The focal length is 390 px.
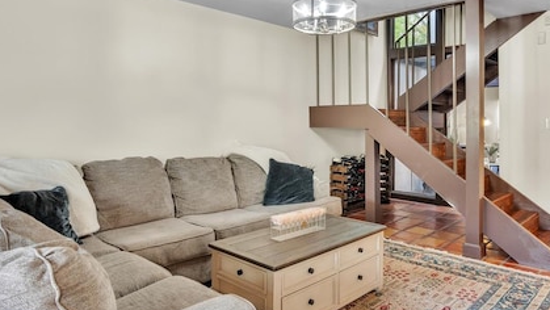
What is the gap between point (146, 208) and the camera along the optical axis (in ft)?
10.9

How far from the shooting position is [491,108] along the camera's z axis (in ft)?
23.5

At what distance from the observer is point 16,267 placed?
1.09 meters

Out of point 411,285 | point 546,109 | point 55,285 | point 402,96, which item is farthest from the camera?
point 402,96

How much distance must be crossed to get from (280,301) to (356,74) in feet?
13.6

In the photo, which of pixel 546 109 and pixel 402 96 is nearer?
pixel 546 109

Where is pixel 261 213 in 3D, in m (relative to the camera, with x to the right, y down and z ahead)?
(-0.10, 0.51, 3.55)

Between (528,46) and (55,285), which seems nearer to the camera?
(55,285)

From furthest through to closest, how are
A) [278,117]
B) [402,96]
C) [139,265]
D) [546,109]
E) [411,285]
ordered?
[402,96]
[278,117]
[546,109]
[411,285]
[139,265]

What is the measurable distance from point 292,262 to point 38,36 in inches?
102

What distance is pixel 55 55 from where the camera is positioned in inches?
130

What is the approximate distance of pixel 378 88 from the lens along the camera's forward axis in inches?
234

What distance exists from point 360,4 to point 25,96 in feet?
9.67

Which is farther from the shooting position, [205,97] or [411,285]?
[205,97]

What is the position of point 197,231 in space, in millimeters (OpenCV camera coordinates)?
(-547, 558, 3004)

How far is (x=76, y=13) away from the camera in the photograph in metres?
3.37

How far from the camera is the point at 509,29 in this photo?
3.91 m

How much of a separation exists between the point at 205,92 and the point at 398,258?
98.3 inches

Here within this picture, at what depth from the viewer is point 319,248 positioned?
2.35 m

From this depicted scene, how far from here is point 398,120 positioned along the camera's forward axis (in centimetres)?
516

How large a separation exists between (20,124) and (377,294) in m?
2.87

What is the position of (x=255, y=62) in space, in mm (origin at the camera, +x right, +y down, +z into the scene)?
(-206, -1061, 4552)

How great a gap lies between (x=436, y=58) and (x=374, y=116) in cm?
248
